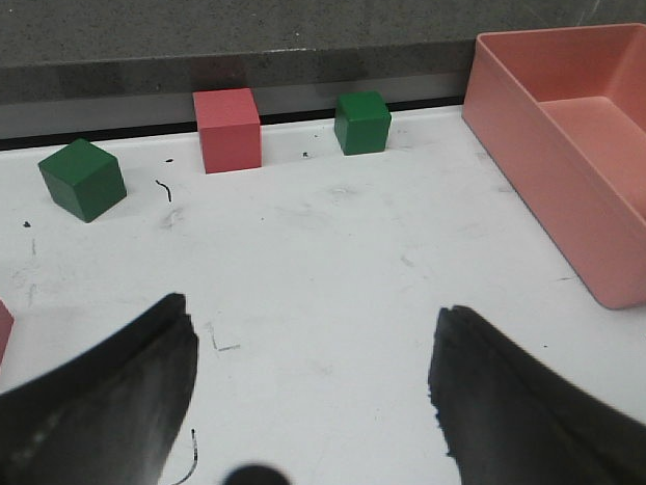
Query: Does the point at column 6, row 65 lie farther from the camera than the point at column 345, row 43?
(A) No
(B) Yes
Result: (A)
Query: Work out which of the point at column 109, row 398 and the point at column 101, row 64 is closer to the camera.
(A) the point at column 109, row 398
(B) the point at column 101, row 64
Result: (A)
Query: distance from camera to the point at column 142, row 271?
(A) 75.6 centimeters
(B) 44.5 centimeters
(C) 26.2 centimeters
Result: (B)
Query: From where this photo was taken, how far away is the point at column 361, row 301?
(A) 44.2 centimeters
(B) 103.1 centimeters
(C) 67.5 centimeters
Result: (A)
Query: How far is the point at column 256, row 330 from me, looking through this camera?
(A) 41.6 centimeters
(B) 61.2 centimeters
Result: (A)
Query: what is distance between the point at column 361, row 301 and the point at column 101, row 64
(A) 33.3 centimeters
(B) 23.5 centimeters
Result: (A)
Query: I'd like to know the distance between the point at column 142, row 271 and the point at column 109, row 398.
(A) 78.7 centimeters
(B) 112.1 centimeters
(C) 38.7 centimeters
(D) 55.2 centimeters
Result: (C)
